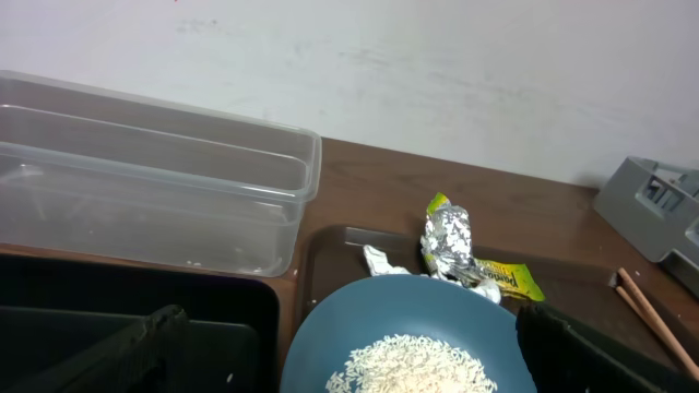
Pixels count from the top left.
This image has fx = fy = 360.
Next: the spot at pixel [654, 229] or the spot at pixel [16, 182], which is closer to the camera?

the spot at pixel [16, 182]

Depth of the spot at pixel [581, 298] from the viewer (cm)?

approx. 39.6cm

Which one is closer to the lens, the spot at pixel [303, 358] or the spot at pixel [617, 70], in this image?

the spot at pixel [303, 358]

